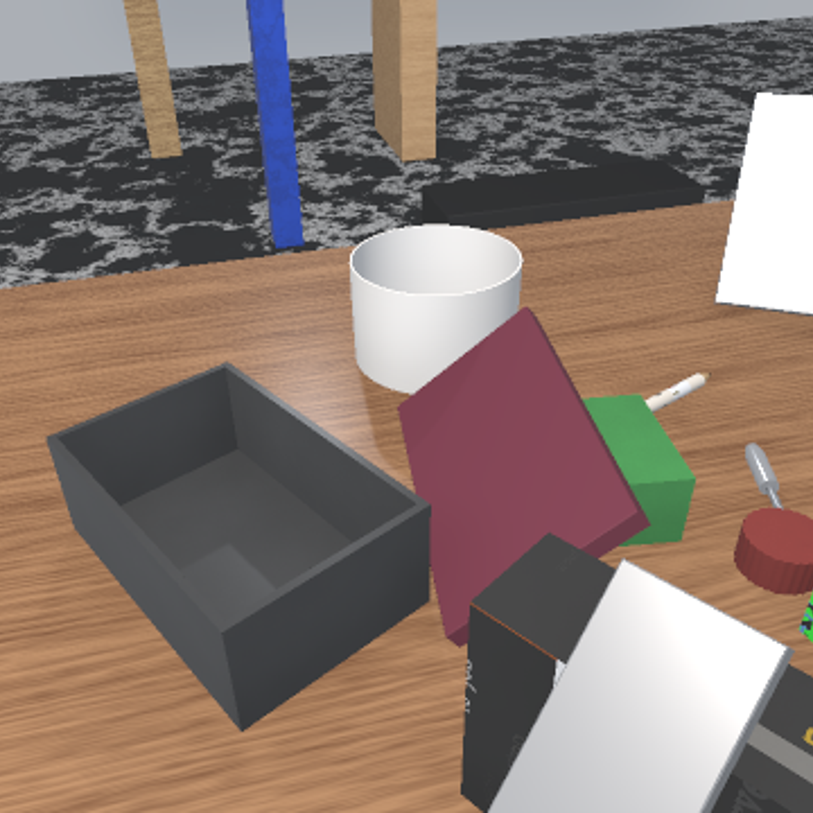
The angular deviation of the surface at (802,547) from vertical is 90°.
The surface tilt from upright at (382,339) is 1°.
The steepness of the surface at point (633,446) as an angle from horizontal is 0°.
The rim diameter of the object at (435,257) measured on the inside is 0.10 meters.
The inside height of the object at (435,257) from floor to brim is 0.06 meters.
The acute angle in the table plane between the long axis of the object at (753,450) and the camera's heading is 4°.
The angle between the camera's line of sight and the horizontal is 34°.
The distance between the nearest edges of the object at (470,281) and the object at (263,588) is 0.10 meters.
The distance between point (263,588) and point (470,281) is 0.28 meters.
